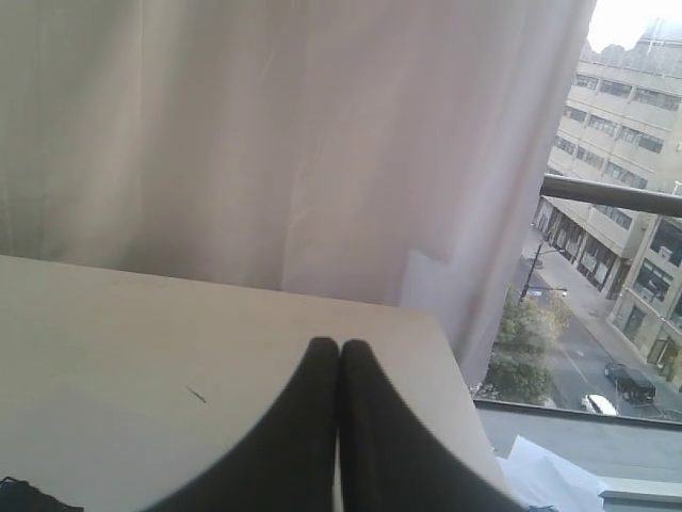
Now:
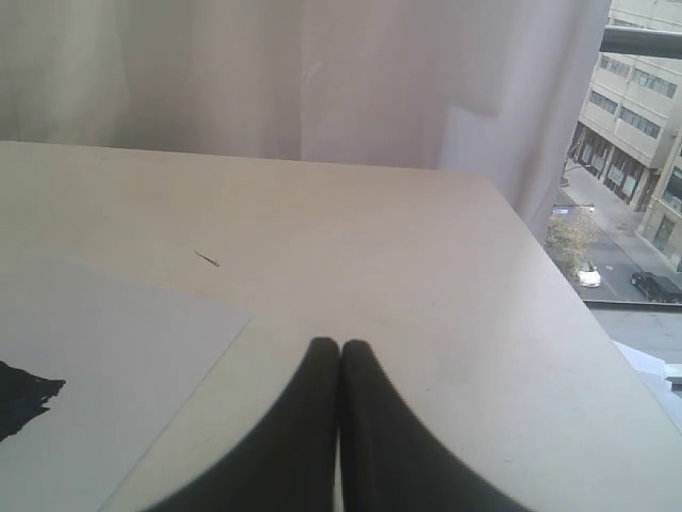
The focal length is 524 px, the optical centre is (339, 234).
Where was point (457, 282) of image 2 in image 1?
hidden
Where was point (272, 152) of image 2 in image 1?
[259, 278]
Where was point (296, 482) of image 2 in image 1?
on the gripper
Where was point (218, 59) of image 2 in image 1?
[223, 204]
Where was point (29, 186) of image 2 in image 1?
[57, 309]
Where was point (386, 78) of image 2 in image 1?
[358, 228]
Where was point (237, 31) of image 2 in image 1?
[241, 185]
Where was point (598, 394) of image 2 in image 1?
out of view
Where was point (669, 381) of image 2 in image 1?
[601, 497]
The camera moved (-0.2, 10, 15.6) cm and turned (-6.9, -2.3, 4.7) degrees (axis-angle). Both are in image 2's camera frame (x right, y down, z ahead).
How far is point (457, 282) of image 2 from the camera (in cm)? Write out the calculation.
Same point in image 1: hidden, so can't triangulate
Estimated depth ≈ 49.7 cm
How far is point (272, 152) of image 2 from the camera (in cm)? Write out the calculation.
Same point in image 1: (259, 278)
Lens distortion: small
Corrected for the turn = (259, 278) rotated by (6.9, 2.3, -4.7) degrees = (282, 220)
Disparity in y = 220 - 152 = 68 px
Pixels from centre = 220 - 234 = -14 px
Depth = (focal length · move down - pixels from centre · move ahead) / disparity = (524 · 10 - (-14) · 15.6) / 68 = (5240 - (-218.4)) / 68 = 5458.4 / 68 = 80.3 cm
